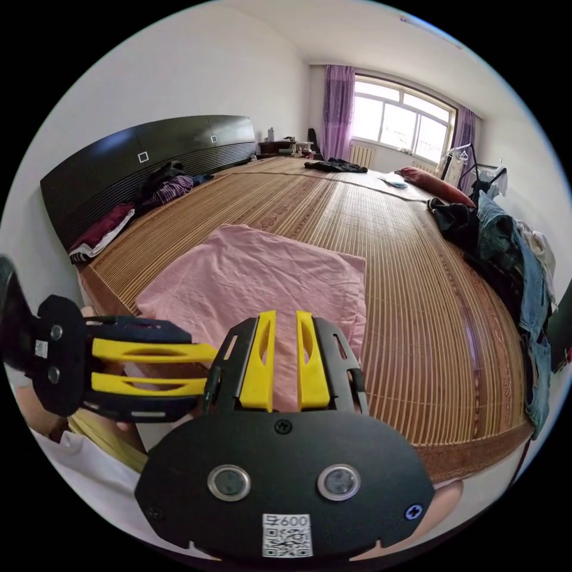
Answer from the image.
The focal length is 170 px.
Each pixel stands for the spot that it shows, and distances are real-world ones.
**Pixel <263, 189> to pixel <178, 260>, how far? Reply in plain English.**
69cm

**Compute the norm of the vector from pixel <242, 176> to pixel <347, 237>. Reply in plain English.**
The distance is about 107cm.

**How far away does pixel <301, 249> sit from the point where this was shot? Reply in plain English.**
About 42cm from the camera.

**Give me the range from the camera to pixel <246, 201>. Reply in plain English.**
I'd say 75cm.

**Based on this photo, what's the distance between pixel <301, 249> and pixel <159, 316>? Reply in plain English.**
~37cm

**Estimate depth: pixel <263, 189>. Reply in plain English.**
Around 86cm.

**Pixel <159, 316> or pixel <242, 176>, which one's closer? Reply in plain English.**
Pixel <159, 316> is closest.

